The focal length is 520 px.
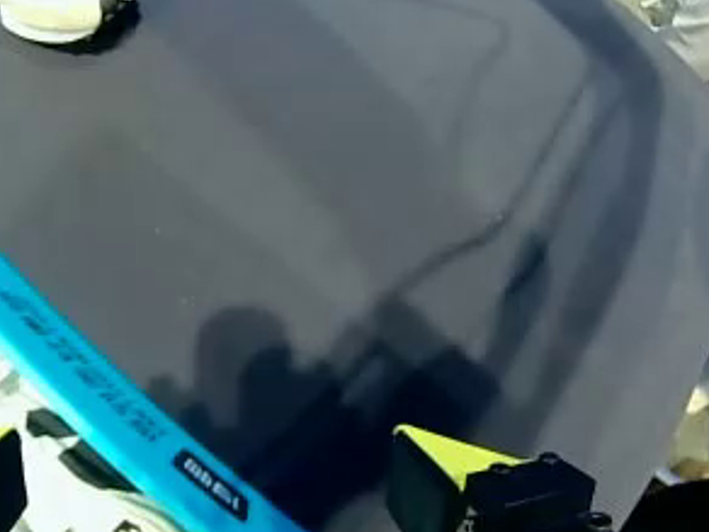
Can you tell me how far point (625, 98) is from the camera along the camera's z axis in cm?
48.0

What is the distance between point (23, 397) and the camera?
0.889ft

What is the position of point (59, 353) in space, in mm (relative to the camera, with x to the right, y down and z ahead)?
(-174, 55, 268)

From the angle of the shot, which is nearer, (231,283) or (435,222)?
(231,283)

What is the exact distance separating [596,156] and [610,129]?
0.042 metres

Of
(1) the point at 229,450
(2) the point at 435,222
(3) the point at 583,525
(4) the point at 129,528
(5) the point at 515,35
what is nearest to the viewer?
(3) the point at 583,525

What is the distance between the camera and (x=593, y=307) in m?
0.425

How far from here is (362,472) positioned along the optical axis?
366mm

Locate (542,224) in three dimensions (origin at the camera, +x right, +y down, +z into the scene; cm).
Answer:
(16.8, -3.3, 43.1)

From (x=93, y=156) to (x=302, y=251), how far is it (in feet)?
0.623

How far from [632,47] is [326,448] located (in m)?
0.535

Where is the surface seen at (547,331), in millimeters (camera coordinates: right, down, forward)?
(166, 55, 413)

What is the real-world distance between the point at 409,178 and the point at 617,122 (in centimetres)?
25.3

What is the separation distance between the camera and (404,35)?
1.462 ft

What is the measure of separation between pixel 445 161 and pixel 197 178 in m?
0.206

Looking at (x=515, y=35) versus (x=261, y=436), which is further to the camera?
(x=515, y=35)

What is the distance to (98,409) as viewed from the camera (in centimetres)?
24.3

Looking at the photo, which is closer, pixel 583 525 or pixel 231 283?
pixel 583 525

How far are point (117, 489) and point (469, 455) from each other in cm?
23.2

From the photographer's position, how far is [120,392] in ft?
0.994

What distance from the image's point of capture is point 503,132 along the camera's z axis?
0.442 m

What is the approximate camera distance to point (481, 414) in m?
0.390

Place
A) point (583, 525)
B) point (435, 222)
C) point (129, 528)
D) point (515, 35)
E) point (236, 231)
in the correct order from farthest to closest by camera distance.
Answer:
point (515, 35) > point (435, 222) > point (236, 231) > point (129, 528) > point (583, 525)
